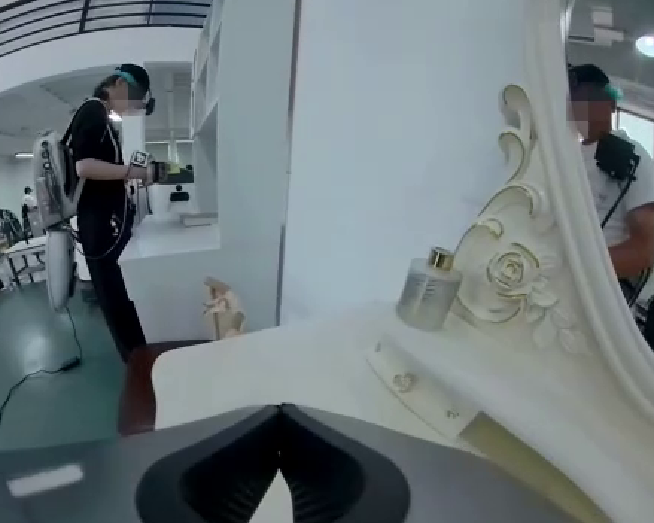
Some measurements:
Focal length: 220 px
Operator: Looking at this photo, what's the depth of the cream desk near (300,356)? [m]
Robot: 0.34 m
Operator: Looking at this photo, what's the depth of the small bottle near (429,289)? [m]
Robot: 0.28 m
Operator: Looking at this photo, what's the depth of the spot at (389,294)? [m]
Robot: 0.52 m
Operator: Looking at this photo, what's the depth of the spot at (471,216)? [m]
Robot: 0.36 m
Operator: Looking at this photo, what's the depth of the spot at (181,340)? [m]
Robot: 0.79 m
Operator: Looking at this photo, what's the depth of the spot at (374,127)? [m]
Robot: 0.51 m
